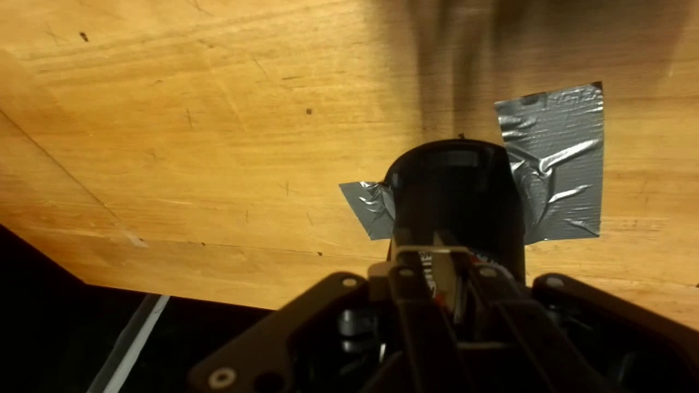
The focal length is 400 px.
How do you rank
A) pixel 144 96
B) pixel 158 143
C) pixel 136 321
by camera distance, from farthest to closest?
1. pixel 136 321
2. pixel 158 143
3. pixel 144 96

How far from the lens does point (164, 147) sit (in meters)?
0.321

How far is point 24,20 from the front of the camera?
9.88 inches

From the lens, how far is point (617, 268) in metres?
0.303

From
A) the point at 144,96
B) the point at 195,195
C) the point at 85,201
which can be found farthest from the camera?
the point at 85,201

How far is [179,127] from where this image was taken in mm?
297

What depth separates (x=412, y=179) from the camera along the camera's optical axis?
0.249m

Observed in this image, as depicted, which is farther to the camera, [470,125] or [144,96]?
[144,96]

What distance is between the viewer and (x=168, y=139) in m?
0.312

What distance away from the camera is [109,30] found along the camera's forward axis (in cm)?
24.0

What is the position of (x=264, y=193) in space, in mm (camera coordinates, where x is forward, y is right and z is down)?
(339, -75, -4)

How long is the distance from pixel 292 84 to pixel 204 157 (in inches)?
4.72

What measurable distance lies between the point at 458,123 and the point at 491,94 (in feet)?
0.084

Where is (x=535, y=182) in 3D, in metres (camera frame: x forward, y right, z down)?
(0.248, 0.113, -0.010)

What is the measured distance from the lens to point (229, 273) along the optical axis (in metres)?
0.496

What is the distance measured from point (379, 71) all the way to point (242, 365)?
173mm

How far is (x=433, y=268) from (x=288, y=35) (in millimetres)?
143

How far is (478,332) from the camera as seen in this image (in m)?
0.118

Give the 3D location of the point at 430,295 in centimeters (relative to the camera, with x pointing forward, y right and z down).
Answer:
(11.1, 2.1, 2.7)

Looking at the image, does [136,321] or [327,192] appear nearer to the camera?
[327,192]

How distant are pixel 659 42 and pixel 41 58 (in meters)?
0.361

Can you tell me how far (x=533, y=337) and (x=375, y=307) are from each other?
0.148ft
